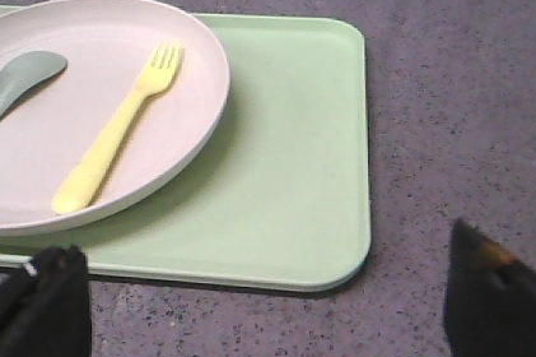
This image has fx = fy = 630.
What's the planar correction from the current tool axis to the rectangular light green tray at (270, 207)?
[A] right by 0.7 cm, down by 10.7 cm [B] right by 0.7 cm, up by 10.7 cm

A

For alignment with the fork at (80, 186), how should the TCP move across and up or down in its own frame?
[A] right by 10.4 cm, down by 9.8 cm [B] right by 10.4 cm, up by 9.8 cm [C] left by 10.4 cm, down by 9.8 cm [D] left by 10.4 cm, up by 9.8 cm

C

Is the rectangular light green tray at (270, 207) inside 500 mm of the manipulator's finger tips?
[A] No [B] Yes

B

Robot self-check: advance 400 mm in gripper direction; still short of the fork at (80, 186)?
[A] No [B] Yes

A

